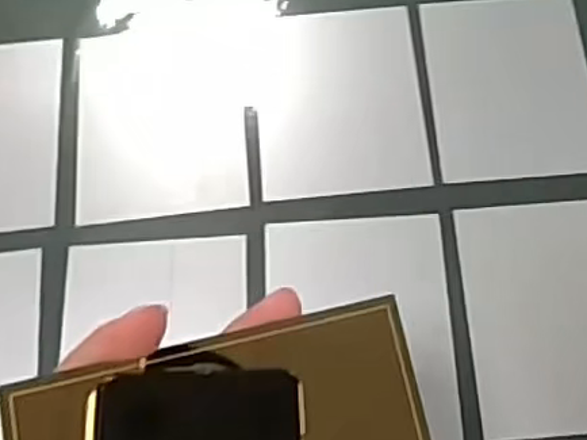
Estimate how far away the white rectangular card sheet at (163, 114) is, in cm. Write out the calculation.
Endpoints: (163, 31), (163, 217)
Physical size ≈ 9.2 cm
Size in pixels = 217 − 31 = 186 px
Focal length ≈ 800 px
Distance from the camera = focal length × physical size / size in pixels = 800 × 9.2 / 186 = 39.6 cm
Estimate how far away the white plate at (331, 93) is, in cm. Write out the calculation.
Endpoints: (326, 13), (348, 195)
Physical size ≈ 9.0 cm
Size in pixels = √((348 − 326)² + (195 − 13)²) = 183 px
Distance from the camera = focal length × physical size / size in pixels = 800 × 9.0 / 183 = 39.3 cm
